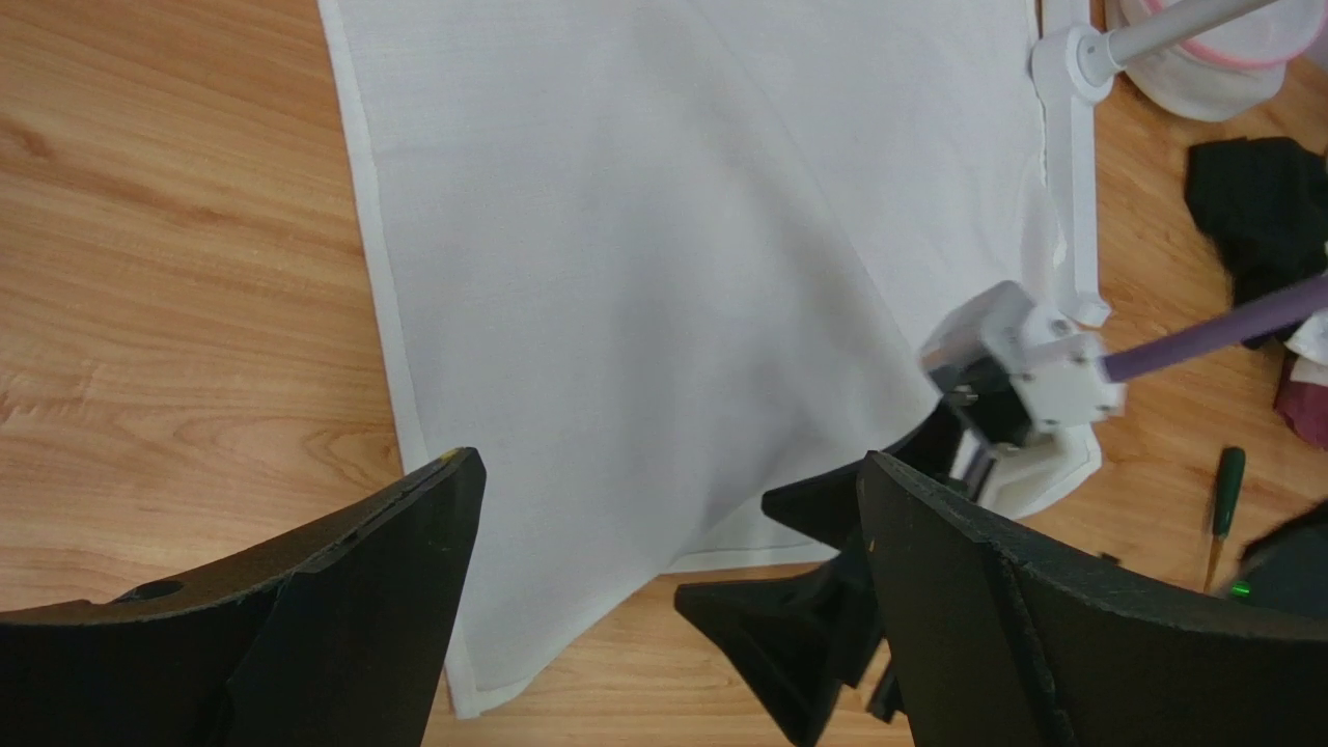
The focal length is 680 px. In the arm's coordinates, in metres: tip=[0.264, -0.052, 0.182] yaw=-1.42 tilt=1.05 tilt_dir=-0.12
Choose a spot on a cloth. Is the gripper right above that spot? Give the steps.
Cloth: pixel (693, 193)
Where the gripper would land: (507, 458)
Gap right in the image ~ 0.091 m
Gap up in the image ~ 0.141 m
Image right, in the arm's axes = (cos(yaw), sin(yaw)) = (cos(-1.42), sin(-1.42)) = (0.150, -0.989)
Image up, in the arm's axes = (-sin(yaw), cos(yaw)) = (0.989, 0.150)
Move = gap right * image right + gap up * image up = 0.091 * (0.150, -0.989) + 0.141 * (0.989, 0.150) = (0.153, -0.069) m
Target = tip + move = (0.264, -0.052) + (0.153, -0.069) = (0.417, -0.121) m
Distance to move = sqrt(0.153**2 + (-0.069)**2) = 0.168 m
Lined up (within 0.02 m)? 0.168 >= 0.02, so no
